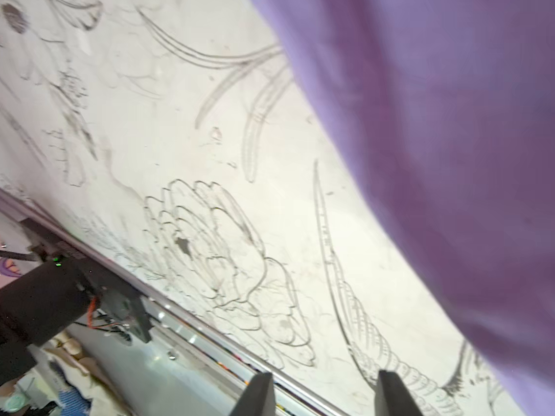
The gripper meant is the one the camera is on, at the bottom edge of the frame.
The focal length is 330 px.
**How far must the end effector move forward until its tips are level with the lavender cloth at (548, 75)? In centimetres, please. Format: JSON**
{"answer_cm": 1.8}

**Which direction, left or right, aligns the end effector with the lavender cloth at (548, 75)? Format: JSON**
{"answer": "right"}

